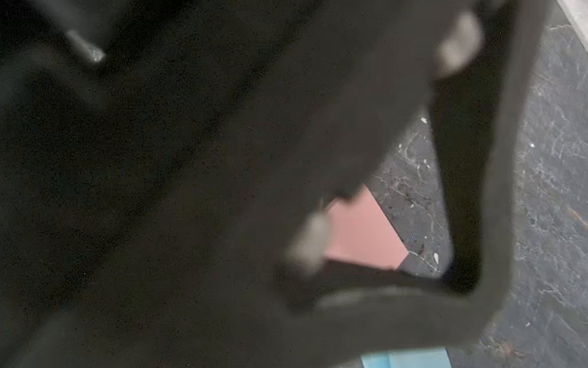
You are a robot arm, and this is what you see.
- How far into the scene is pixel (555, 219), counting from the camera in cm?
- ~46.0 centimetres.
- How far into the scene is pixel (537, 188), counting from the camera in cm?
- ~45.0 centimetres.
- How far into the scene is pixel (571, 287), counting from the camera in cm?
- ~47.0 centimetres.
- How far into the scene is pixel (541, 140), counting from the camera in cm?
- ~45.5 centimetres.
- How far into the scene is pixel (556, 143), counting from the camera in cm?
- ~46.5 centimetres.
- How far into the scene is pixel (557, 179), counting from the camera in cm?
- ~46.3 centimetres.
